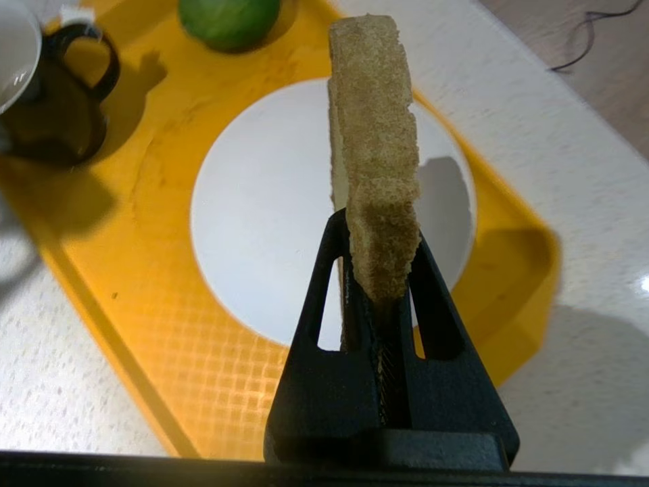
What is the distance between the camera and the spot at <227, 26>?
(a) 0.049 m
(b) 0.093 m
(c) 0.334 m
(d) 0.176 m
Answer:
c
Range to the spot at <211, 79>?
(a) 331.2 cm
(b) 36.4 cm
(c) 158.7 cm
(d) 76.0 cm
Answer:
b
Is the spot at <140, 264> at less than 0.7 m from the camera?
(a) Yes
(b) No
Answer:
a
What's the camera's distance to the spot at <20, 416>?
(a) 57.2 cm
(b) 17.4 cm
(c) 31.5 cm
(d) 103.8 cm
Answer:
c
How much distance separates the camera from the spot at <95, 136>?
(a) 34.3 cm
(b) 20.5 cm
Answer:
a
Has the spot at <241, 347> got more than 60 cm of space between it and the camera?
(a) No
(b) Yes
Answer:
a
